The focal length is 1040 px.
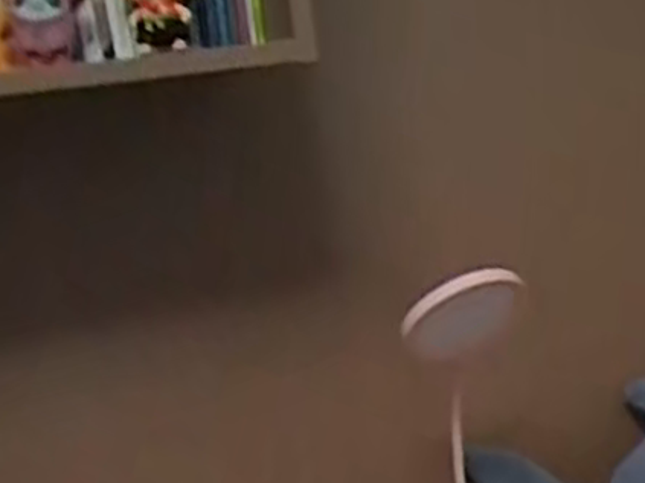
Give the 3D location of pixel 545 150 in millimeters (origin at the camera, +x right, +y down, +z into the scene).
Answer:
(371, -153, 1721)

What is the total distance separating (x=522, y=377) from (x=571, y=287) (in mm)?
179

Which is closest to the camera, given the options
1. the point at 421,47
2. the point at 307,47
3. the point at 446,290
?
the point at 307,47

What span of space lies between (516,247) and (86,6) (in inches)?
37.02

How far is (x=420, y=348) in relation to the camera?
99.7cm

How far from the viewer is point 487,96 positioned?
1.655 m

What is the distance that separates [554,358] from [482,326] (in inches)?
27.53

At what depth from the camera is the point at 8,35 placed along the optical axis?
3.006ft

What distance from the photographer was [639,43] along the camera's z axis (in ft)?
5.890

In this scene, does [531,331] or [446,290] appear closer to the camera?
[446,290]

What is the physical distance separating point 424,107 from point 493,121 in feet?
0.484

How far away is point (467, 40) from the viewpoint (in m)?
1.636

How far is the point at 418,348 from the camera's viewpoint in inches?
39.25

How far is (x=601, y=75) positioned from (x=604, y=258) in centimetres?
31.6

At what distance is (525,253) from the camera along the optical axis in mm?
1677

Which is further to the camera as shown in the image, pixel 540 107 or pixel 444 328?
pixel 540 107

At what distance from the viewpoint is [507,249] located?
1.670m

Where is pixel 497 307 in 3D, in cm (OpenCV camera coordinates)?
(17.6, 6.6, 103.1)

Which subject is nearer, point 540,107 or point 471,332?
point 471,332

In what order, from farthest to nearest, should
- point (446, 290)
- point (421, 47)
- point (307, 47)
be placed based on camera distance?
point (421, 47) > point (446, 290) > point (307, 47)

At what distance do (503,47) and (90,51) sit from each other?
92.0 cm

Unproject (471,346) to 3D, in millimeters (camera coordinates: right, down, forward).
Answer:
(149, 105, 1030)

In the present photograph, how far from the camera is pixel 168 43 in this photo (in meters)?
0.903
